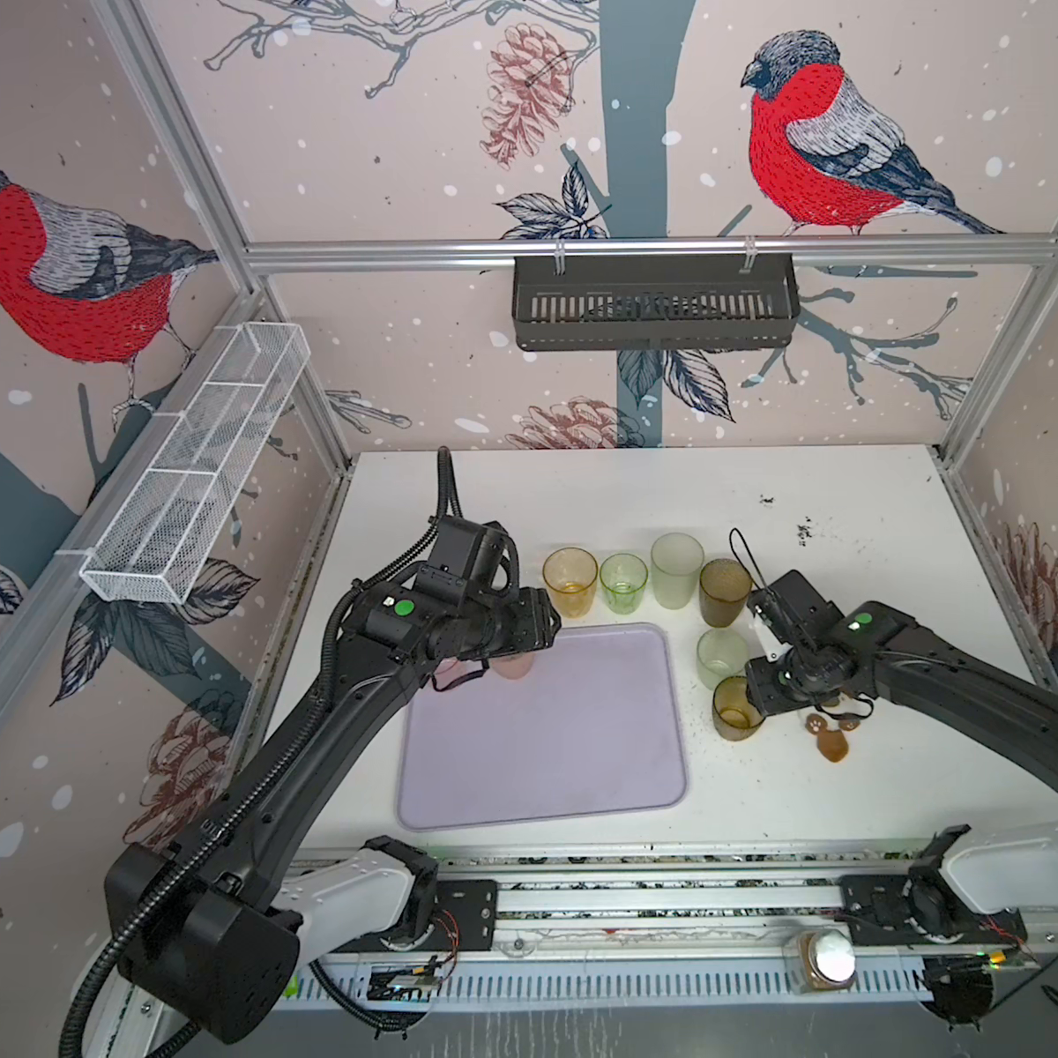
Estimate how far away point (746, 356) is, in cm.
111.8
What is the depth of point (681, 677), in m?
0.94
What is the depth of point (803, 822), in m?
0.82
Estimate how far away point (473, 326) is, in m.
1.05
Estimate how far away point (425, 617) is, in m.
0.52
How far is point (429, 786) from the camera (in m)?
0.84
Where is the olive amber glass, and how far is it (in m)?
(734, 717), 0.898 m
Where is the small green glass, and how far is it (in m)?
(623, 575), 0.997 m
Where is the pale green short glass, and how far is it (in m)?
(720, 652), 0.936 m
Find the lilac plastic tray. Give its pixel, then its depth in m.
(596, 724), 0.891 m
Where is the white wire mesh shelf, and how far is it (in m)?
(141, 559), 0.697 m
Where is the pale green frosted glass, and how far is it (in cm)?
(677, 557), 94.9 cm
